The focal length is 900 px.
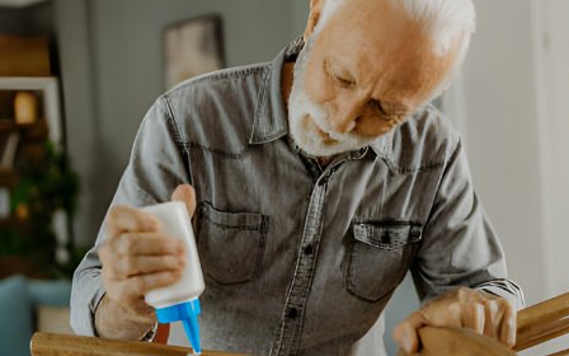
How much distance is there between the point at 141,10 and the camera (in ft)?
21.6

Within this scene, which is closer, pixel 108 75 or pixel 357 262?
pixel 357 262

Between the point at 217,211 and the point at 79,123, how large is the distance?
6.20 m

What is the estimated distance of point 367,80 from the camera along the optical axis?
3.43 ft

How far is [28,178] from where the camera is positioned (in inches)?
273

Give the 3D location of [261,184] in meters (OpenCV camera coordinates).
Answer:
(-0.03, 0.01, 1.30)

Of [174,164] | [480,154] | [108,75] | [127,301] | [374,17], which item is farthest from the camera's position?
[108,75]

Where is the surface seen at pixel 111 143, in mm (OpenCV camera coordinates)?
(-1309, -263, 6915)

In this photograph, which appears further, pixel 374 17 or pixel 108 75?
pixel 108 75

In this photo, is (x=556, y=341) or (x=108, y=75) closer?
(x=556, y=341)

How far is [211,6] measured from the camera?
5974mm

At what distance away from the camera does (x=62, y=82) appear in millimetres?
7489

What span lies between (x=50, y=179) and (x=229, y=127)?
5.89 m

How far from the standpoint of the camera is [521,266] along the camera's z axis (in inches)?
171

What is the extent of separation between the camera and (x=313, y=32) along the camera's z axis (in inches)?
45.2

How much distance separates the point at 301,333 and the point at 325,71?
42cm

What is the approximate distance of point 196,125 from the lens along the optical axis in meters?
1.28

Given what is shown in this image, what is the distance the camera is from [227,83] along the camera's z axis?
1.33m

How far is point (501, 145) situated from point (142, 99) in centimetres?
308

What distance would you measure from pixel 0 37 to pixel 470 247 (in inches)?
257

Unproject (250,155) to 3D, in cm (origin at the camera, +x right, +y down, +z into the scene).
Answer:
(-5, -3, 130)

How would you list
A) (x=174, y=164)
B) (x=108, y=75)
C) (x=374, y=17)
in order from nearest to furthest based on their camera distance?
(x=374, y=17) < (x=174, y=164) < (x=108, y=75)

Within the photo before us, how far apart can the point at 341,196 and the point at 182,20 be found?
16.6 feet
